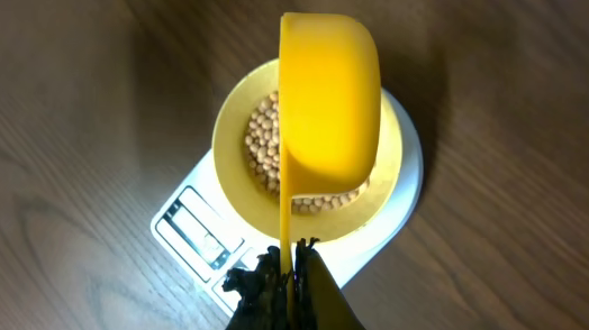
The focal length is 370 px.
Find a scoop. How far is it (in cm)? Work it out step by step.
Location: (329, 74)
Edges: (281, 142), (377, 142)
Apparent span = 377 - 281 = 96 px
Actual span ≈ 2.8 cm
Distance = focal length * actual span / apparent span = 370 * 2.8 / 96 = 10.8 cm
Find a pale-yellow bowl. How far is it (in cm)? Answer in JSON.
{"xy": [326, 225], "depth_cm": 24.5}
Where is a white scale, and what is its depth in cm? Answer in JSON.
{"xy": [201, 231], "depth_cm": 30.7}
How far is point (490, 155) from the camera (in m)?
0.280
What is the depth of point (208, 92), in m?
0.324
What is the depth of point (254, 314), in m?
0.069
